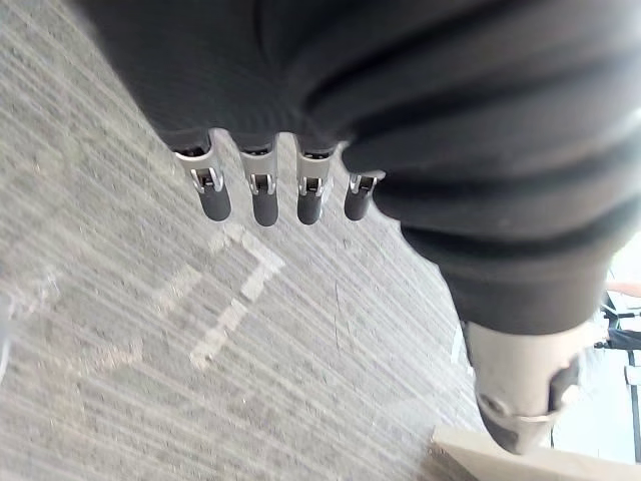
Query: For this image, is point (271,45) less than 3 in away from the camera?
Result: Yes
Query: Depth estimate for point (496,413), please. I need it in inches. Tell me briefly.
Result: Seen from the camera, point (496,413) lies at a depth of 3.4 in.
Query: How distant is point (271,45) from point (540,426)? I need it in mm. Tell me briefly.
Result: The estimated distance from point (271,45) to point (540,426) is 110 mm.
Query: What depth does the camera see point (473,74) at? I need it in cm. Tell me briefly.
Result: Relative to the camera, point (473,74) sits at a depth of 4.2 cm.
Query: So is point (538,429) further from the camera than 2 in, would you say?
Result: Yes
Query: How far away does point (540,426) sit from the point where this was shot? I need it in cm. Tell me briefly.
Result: Point (540,426) lies at roughly 8.2 cm from the camera.
